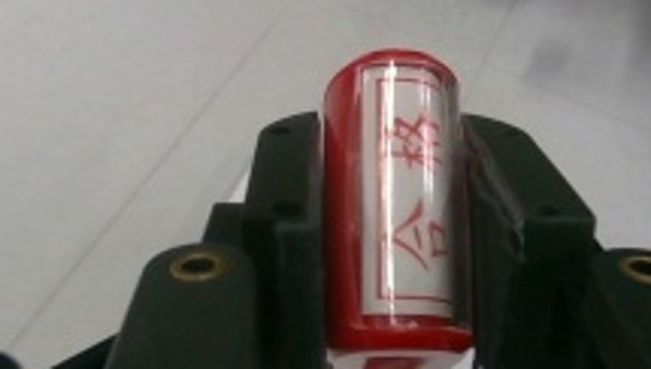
(1) How far back from the lens is the surface at x=392, y=113? A rough figure will do. Spell it out.
Solution: Ten centimetres.
(2) Which is nearer to us in this shot, the surface at x=228, y=282 or the surface at x=464, y=89?
Solution: The surface at x=228, y=282.
(3) Locate a red cylindrical stamp with one point.
Solution: x=395, y=195
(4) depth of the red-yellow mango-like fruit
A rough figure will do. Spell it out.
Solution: Not in the image.
